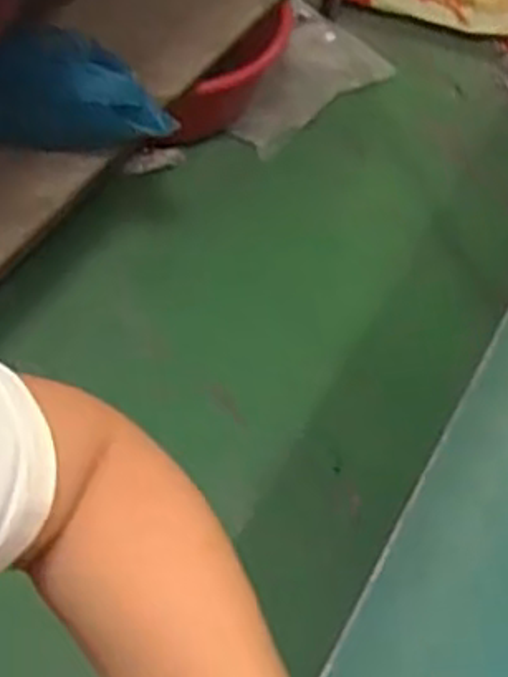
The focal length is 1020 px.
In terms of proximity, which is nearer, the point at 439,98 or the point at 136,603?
the point at 136,603

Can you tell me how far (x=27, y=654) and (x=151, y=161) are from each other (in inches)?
30.56

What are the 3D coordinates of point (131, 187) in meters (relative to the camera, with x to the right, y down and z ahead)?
(-0.198, -0.242, 1.646)

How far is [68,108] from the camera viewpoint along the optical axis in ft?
4.20

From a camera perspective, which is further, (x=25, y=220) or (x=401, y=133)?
(x=401, y=133)

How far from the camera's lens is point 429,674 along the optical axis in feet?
1.90

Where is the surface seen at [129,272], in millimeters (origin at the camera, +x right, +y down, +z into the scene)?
(-184, -98, 1511)

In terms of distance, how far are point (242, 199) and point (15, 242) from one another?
560mm

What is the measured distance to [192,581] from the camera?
35.1 centimetres

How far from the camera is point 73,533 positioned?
1.201 feet

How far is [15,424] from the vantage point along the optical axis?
0.35 metres

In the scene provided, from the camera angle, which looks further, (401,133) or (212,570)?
(401,133)

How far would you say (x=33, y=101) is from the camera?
1.27 m

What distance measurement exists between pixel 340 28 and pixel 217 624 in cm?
166.4

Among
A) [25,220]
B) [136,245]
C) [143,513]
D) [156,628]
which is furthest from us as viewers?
[136,245]

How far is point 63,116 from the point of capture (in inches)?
50.88

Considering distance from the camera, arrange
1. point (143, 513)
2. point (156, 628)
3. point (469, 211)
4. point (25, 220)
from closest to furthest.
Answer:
point (156, 628)
point (143, 513)
point (25, 220)
point (469, 211)

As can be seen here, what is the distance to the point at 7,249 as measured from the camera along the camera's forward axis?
1243 mm

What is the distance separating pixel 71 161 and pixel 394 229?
0.65 metres

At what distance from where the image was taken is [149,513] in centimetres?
37.2

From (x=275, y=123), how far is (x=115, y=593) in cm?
151.0

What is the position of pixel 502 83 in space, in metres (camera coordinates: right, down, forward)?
(0.446, -0.458, 1.875)

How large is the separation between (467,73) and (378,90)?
17.2cm
